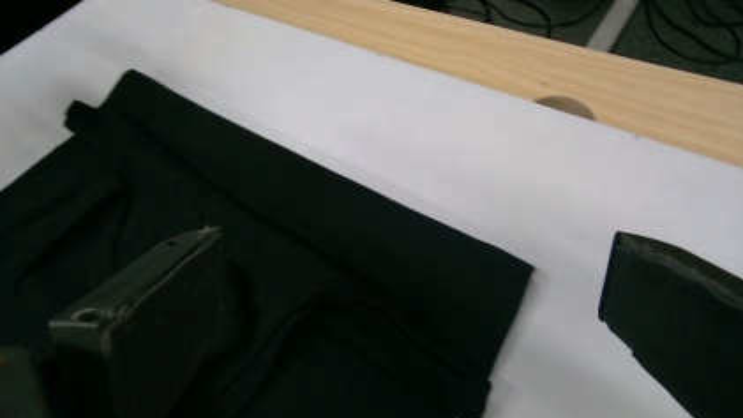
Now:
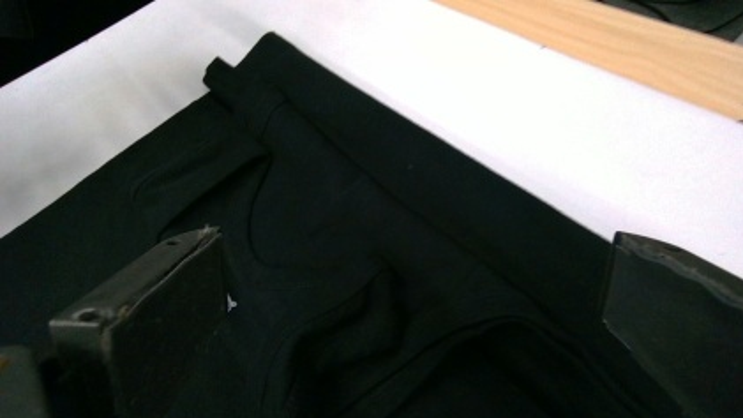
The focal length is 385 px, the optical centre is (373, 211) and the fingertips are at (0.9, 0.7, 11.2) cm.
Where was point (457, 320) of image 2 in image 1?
[292, 306]
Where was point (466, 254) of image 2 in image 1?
[304, 249]
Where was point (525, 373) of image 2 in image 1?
[355, 341]
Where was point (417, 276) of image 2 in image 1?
[263, 274]
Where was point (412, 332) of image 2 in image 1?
[259, 324]
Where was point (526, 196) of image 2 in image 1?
[365, 191]
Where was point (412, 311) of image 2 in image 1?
[260, 306]
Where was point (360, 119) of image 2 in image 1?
[218, 142]
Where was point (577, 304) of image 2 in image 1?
[399, 276]
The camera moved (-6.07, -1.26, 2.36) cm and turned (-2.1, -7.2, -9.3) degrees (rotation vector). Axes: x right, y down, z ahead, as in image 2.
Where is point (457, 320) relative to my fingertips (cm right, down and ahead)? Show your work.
Same point in image 1: (292, 306)
Lens distortion: small
Corrected for the turn = (292, 306) rotated by (2.1, 7.2, 9.3) degrees = (329, 279)
Parallax in x = 329 - 457 = -128 px
Pixels from centre = 329 - 373 = -44 px
Depth = (focal length * move right - pixels from centre * move ahead) / parallax = (385 * (-6.07) - (-44) * 2.36) / (-128) = (-2336.95 - (-103.84)) / (-128) = -2233.11 / (-128) = 17.4 cm
Right of the camera = (x - centre x) * depth / focal length = (457 - 373) * 17.4 / 385 = 3.8 cm
Down from the camera = (y - centre y) * depth / focal length = (320 - 211) * 17.4 / 385 = 4.9 cm
From the fingertips = (right, down, depth) - fingertips = (3.8, 4.9, 17.4) - (0.9, 0.7, 11.2) = (2.9, 4.2, 6.2) cm
Between the fingers? no
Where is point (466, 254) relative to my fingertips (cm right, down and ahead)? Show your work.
Same point in image 1: (304, 249)
Lens distortion: small
Corrected for the turn = (304, 249) rotated by (2.1, 7.2, 9.3) degrees = (349, 227)
Parallax in x = 349 - 466 = -117 px
Pixels from centre = 349 - 373 = -24 px
Depth = (focal length * move right - pixels from centre * move ahead) / parallax = (385 * (-6.07) - (-24) * 2.36) / (-117) = (-2336.95 - (-56.64)) / (-117) = -2280.31 / (-117) = 19.5 cm
Right of the camera = (x - centre x) * depth / focal length = (466 - 373) * 19.5 / 385 = 4.7 cm
Down from the camera = (y - centre y) * depth / focal length = (254 - 211) * 19.5 / 385 = 2.2 cm
From the fingertips = (right, down, depth) - fingertips = (4.7, 2.2, 19.5) - (0.9, 0.7, 11.2) = (3.8, 1.5, 8.3) cm
Between the fingers? no
